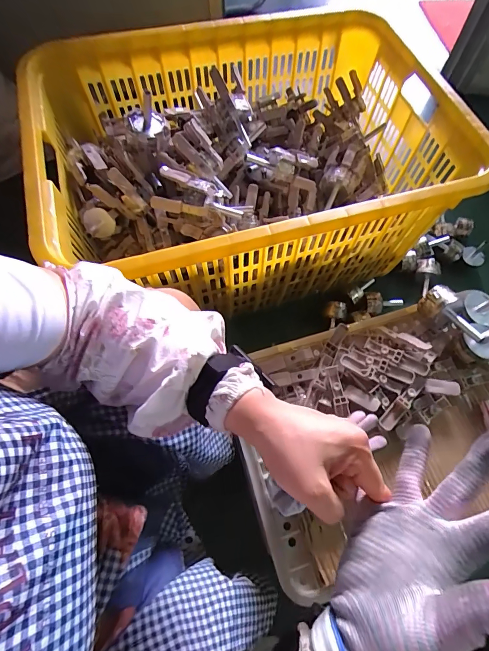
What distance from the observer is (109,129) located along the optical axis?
791 mm

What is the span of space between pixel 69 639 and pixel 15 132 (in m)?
1.258

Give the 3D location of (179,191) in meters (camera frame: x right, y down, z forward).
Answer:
(-0.133, -0.282, 0.736)

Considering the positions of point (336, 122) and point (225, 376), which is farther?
point (336, 122)

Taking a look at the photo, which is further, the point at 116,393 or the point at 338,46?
the point at 338,46

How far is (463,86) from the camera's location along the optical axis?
130.6cm

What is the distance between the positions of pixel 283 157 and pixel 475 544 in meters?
0.738

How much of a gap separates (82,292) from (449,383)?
51.4 cm

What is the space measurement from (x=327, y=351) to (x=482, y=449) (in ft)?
1.063

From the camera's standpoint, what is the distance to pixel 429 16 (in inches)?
60.73

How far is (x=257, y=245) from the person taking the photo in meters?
0.552

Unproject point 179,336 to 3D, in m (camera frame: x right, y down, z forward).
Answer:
(-0.058, 0.010, 0.327)

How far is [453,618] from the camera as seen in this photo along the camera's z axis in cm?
19.2

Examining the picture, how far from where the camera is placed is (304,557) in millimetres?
474

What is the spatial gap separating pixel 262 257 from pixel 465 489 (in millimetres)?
488

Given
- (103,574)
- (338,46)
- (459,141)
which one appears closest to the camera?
(103,574)

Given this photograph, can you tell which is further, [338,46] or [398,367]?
[338,46]

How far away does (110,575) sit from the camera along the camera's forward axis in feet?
1.134

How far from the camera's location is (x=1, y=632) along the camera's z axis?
7.68 inches

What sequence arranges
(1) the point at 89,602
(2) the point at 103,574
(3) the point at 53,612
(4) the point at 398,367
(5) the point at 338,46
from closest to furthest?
(3) the point at 53,612 → (1) the point at 89,602 → (2) the point at 103,574 → (4) the point at 398,367 → (5) the point at 338,46

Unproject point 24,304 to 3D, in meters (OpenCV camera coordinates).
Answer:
(-0.162, -0.016, 0.271)

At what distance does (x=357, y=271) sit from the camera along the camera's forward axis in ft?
2.855

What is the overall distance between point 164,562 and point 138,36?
101.8 centimetres
